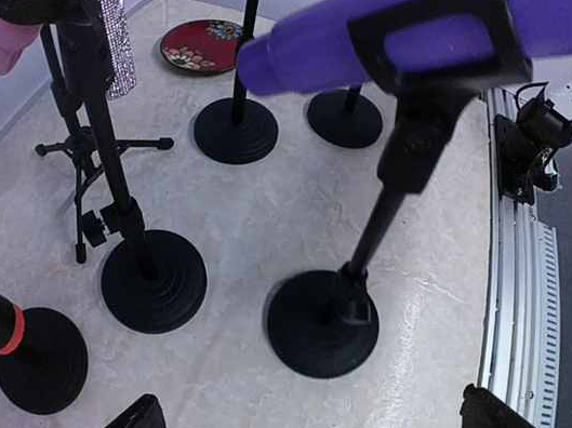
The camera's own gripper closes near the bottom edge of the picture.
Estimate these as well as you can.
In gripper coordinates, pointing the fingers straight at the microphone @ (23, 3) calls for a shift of 0.112 metres left and 0.120 metres up.
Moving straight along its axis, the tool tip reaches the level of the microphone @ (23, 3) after 0.067 metres.
